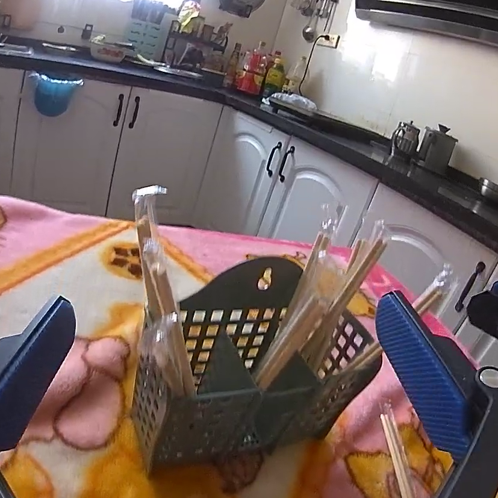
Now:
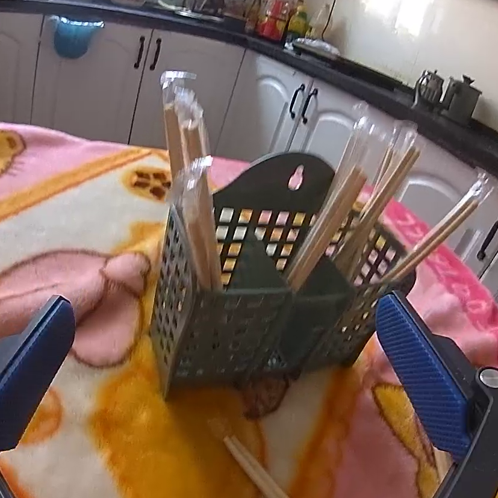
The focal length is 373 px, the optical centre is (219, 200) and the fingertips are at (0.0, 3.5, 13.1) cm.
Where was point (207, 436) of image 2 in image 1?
out of view
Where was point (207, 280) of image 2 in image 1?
[180, 389]
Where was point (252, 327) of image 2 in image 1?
[224, 419]
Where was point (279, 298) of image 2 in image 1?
[248, 397]
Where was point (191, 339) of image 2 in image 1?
[170, 431]
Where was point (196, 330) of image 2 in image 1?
[173, 425]
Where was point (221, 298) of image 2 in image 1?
[194, 402]
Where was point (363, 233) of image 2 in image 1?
[333, 320]
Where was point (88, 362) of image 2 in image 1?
[75, 445]
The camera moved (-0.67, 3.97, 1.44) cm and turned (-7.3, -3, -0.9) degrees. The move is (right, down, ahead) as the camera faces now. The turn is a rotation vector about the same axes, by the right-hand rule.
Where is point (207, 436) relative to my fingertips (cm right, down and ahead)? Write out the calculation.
Match in image 1: out of view, so can't triangulate
Depth by eye ~ 21.2 cm
Right of the camera ~ -0.8 cm
Down from the camera ~ 15.8 cm
Offset = (right, down, depth) - fingertips = (-0.8, 15.8, 21.2) - (0.0, 3.5, 13.1) = (-0.8, 12.3, 8.1) cm
Between the fingers? no
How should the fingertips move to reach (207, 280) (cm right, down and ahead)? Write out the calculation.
Match in image 1: (180, 389)
Lens distortion: too large to triangulate
Depth by eye ~ 18.2 cm
Right of the camera = (x - centre x) * depth / focal length = (207 - 219) * 18.2 / 373 = -0.6 cm
Down from the camera = (y - centre y) * depth / focal length = (280 - 200) * 18.2 / 373 = 3.9 cm
Offset = (right, down, depth) - fingertips = (-0.6, 3.9, 18.2) - (0.0, 3.5, 13.1) = (-0.6, 0.4, 5.1) cm
Between the fingers? no
